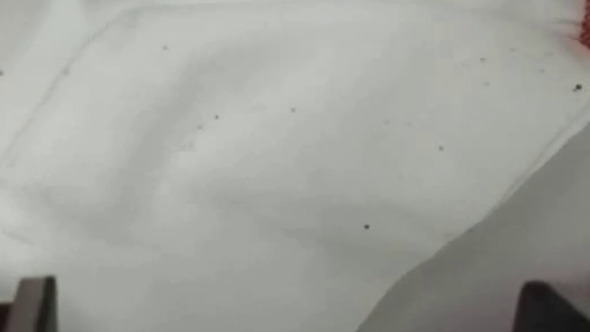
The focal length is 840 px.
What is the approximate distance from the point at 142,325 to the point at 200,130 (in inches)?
3.11

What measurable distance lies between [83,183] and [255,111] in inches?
2.56

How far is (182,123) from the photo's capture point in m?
0.290

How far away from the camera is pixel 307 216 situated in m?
0.298

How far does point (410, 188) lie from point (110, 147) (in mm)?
102

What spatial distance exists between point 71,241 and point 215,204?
0.177 ft

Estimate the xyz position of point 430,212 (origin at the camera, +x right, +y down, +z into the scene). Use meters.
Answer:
(0.044, 0.016, 0.294)

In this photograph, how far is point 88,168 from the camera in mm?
288

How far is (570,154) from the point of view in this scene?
1.066 ft

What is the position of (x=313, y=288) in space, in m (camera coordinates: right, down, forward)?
(0.006, 0.044, 0.307)

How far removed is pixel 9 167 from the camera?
281 mm

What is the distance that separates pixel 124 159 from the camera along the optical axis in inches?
11.40

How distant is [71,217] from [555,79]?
16.3 centimetres

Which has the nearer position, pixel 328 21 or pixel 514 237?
pixel 328 21

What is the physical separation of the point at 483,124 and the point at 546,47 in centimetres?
2.9

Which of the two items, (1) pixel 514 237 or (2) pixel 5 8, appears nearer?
(2) pixel 5 8

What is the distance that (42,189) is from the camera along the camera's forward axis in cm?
28.7

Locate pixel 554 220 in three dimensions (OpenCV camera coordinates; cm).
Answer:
(9.3, 2.1, 33.2)

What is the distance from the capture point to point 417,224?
296mm

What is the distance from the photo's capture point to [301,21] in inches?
11.23
